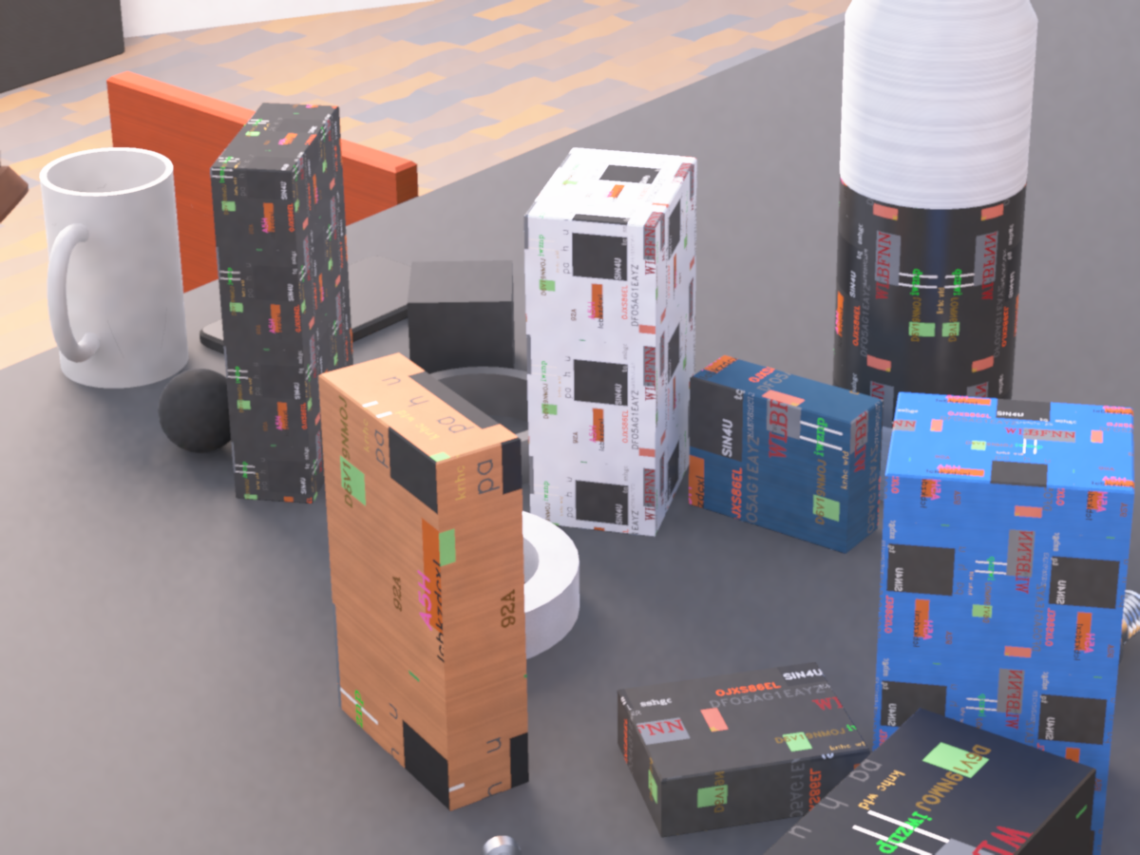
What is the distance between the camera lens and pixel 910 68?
1.188 meters

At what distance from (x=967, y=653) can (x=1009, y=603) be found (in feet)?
0.088

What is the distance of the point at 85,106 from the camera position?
418.8 cm

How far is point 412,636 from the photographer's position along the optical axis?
104.5 centimetres

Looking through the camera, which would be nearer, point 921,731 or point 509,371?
point 921,731

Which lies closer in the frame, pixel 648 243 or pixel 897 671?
pixel 897 671

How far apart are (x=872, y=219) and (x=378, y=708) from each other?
1.104 ft

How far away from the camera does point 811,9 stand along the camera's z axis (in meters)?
4.590

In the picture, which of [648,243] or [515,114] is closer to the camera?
[648,243]

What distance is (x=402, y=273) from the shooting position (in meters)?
1.526

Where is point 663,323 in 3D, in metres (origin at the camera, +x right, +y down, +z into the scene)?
(0.043, -0.048, 1.226)

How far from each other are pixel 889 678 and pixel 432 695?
0.592 ft

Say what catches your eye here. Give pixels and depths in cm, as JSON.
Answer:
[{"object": "box", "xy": [785, 452], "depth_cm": 123.9}]

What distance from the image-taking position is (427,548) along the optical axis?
3.323 ft

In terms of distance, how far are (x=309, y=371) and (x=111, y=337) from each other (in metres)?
0.177

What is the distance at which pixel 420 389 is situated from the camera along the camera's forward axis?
3.421 ft

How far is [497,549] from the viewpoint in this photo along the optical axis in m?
1.019

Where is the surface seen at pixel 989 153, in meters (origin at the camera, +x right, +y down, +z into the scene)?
(0.192, -0.125, 1.207)
